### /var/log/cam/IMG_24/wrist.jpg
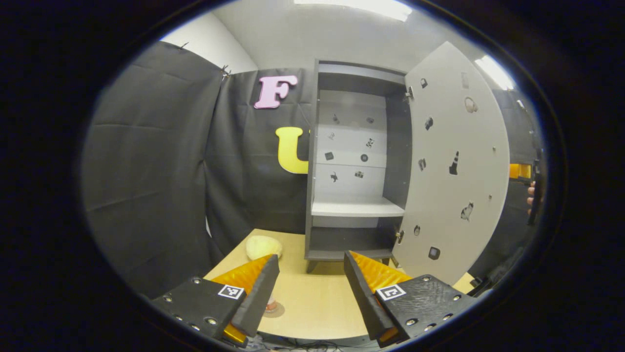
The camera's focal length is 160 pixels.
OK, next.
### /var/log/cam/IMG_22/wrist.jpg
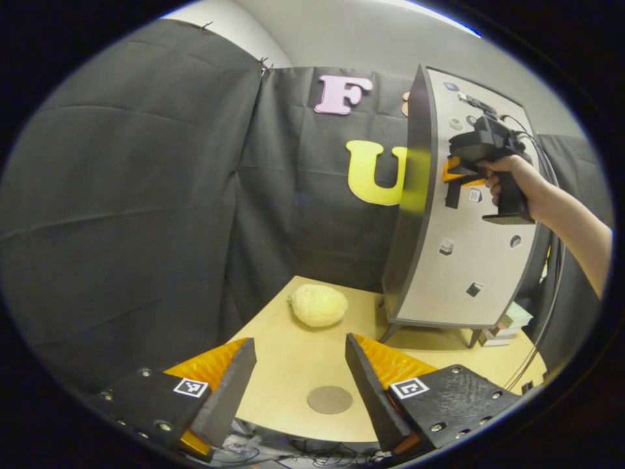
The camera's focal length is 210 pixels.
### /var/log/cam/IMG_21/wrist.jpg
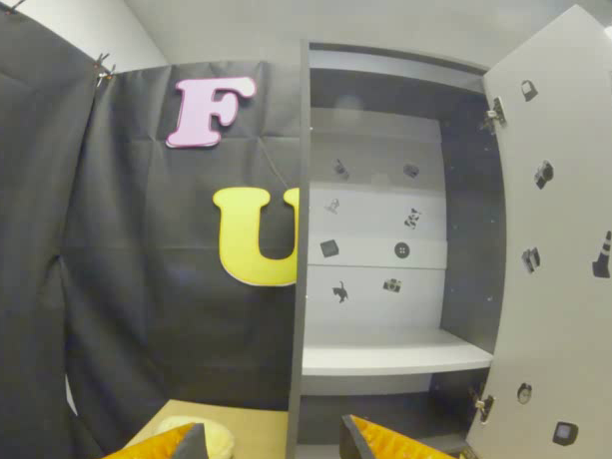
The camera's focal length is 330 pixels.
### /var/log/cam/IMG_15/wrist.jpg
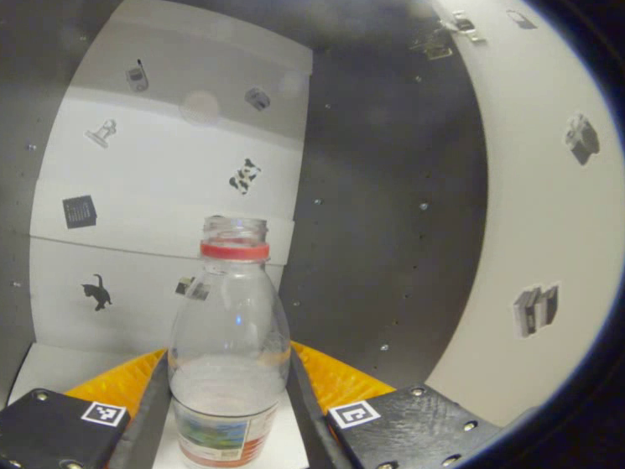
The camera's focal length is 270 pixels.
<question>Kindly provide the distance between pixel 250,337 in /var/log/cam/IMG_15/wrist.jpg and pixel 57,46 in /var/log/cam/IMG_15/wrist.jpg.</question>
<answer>Best guess: 12.7 inches.</answer>
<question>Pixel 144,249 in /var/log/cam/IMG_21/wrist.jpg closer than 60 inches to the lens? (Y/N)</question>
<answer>Y</answer>
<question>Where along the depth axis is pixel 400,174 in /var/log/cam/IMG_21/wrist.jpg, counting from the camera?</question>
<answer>Approximately 31.4 inches.</answer>
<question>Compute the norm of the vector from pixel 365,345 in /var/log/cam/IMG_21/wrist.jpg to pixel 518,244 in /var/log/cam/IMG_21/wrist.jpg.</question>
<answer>Approximately 14.3 inches.</answer>
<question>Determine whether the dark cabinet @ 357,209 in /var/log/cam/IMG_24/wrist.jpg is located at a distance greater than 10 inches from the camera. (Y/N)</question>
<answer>Y</answer>
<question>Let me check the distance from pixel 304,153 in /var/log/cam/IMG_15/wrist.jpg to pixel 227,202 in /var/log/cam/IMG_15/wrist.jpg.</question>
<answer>approx 6.3 inches</answer>
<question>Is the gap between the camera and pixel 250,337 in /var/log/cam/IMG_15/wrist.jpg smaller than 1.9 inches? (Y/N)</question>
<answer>N</answer>
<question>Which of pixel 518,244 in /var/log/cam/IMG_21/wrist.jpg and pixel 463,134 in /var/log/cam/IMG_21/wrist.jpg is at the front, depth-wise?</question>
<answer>That's pixel 518,244 in /var/log/cam/IMG_21/wrist.jpg.</answer>
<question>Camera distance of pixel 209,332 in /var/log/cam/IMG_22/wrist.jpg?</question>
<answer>It's roughly 34.0 inches from the lens.</answer>
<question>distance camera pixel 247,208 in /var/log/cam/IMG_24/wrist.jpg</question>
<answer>It's roughly 37.8 inches from the lens.</answer>
